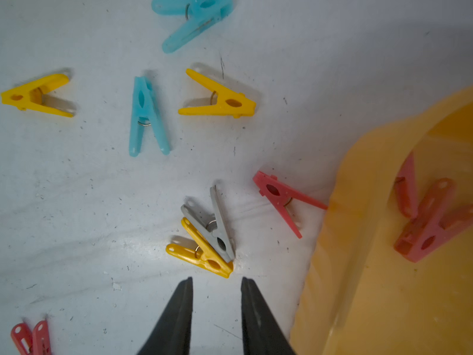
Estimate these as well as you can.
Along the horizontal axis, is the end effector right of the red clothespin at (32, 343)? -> yes
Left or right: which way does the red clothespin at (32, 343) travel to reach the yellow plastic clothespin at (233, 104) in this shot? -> right
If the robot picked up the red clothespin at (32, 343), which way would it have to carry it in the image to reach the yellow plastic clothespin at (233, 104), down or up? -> up
